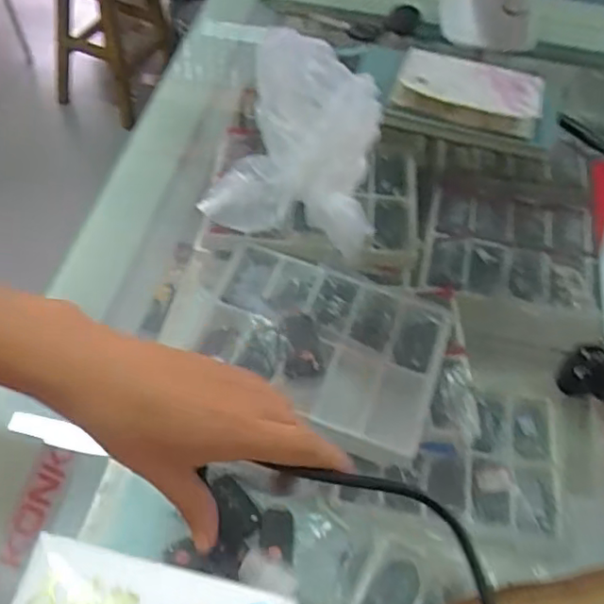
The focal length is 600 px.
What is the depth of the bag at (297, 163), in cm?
44.4
